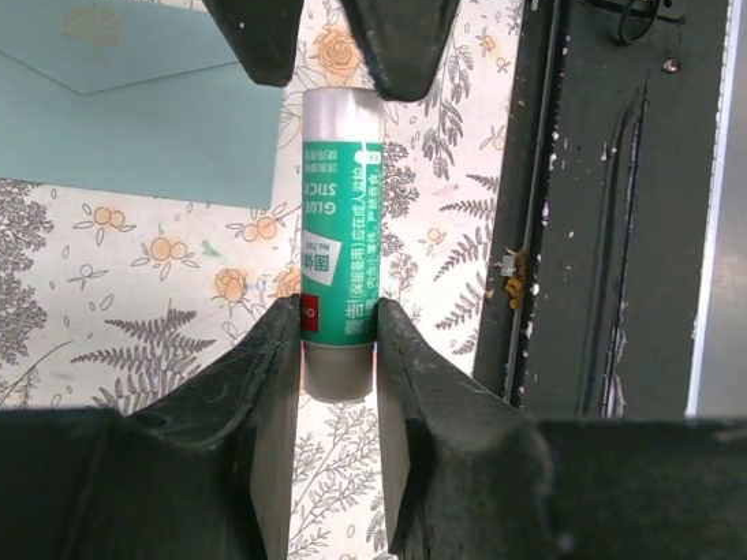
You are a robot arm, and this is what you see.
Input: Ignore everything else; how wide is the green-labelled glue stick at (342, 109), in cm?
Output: Somewhere near 1.8 cm.
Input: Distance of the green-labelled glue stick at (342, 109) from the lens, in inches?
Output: The green-labelled glue stick at (342, 109) sits about 5.1 in away.
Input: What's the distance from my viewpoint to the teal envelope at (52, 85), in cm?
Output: Roughly 32.3 cm from the viewpoint.
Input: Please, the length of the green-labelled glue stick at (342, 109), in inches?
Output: I'd put the green-labelled glue stick at (342, 109) at 2.9 in.
